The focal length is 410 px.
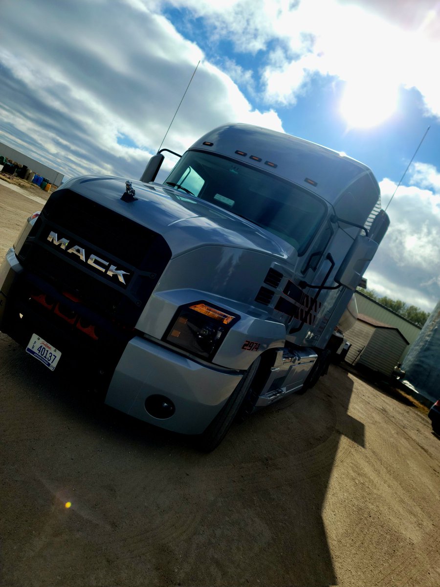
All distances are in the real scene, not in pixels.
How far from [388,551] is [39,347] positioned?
11.7 ft

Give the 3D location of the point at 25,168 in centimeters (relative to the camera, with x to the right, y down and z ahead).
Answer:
(-1631, -1046, 3406)

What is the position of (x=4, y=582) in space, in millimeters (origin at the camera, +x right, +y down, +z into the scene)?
(-967, 1298, 1827)

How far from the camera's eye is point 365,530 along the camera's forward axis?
12.6ft

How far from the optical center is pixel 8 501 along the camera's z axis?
89.7 inches

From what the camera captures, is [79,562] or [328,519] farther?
[328,519]

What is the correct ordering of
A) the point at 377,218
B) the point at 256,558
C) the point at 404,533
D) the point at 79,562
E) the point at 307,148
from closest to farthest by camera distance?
the point at 79,562 < the point at 256,558 < the point at 404,533 < the point at 307,148 < the point at 377,218

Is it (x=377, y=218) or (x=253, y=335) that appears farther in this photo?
(x=377, y=218)

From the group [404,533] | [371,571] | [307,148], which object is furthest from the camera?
[307,148]

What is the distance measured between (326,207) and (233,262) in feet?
5.57

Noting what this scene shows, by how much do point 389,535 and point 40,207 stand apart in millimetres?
18007

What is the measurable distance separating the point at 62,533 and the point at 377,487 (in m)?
4.15

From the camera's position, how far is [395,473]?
598 centimetres

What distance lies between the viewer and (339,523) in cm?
375

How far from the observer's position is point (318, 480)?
4418 millimetres

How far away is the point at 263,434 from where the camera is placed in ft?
16.3

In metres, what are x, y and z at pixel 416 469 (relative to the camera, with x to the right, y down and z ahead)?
(3.27, 2.93, 6.79)

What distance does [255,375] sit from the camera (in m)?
3.99

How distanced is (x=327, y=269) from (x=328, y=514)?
2.61 metres

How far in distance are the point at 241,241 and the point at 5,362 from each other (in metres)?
2.47

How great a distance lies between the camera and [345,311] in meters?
9.38

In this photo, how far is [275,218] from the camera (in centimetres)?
432
